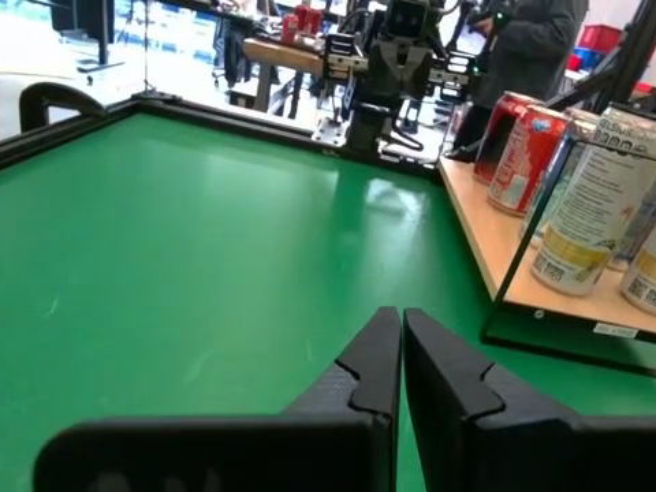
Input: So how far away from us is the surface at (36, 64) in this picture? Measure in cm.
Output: About 308.9 cm.
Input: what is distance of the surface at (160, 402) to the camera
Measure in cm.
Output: About 24.7 cm.
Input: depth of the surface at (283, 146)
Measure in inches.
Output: About 27.3 in.
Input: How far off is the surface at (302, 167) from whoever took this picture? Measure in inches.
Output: About 24.9 in.
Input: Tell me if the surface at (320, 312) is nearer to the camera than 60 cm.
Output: Yep.
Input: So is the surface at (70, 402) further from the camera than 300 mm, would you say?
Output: Nope.
